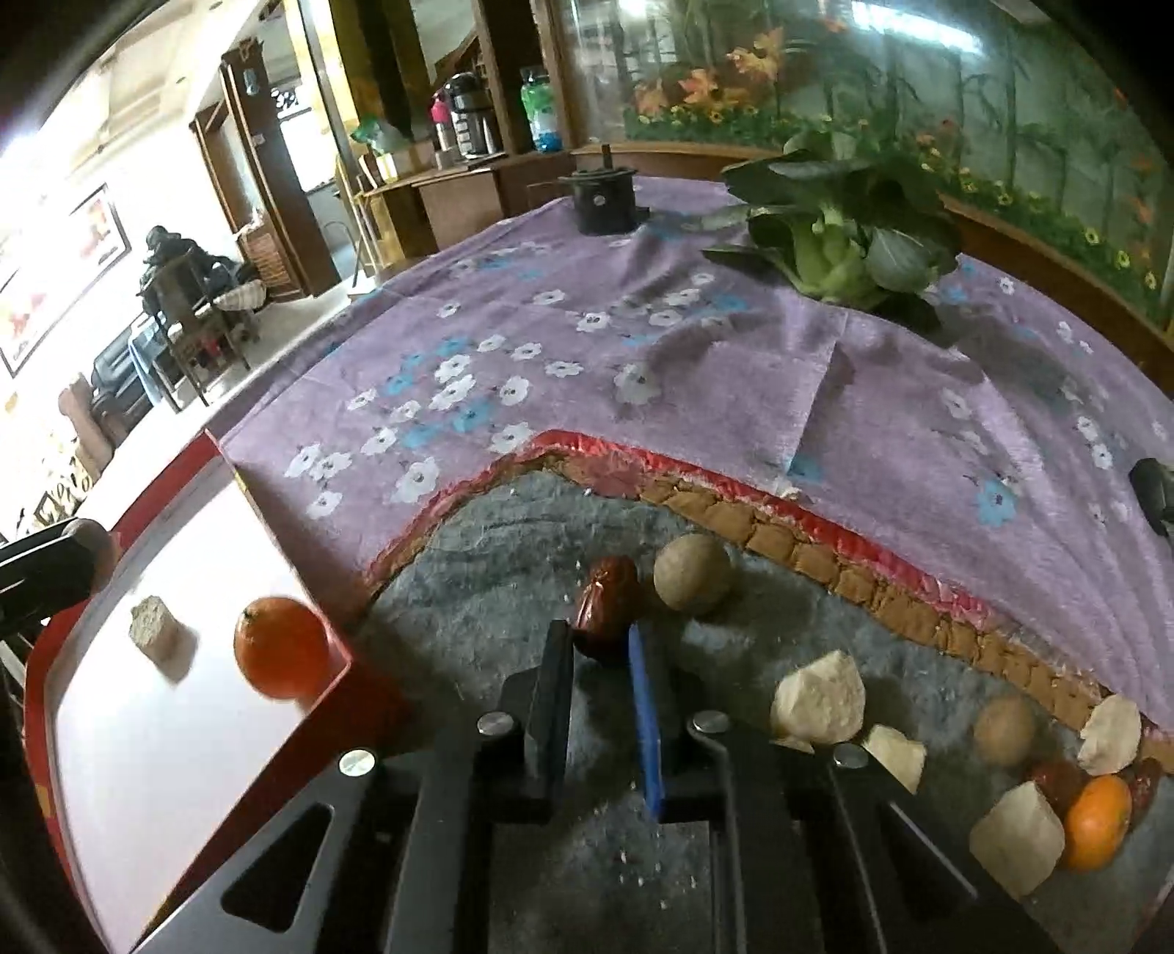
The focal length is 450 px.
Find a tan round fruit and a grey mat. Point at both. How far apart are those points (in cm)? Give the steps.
Tan round fruit: at (692, 573), depth ≈ 11.8 cm
Grey mat: at (478, 595), depth ≈ 14.3 cm
Offset in the image plane ≈ 6.5 cm
Depth offset = 14.3 − 11.8 = 2.5 cm
Straight-line distance = √(offset in the image plane² + depth offset²) = √(6.5² + 2.5²) = 7.0 cm
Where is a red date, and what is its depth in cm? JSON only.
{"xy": [606, 606], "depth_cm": 12.2}
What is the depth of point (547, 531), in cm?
15.0
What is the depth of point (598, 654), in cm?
12.2
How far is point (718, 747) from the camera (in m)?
0.070
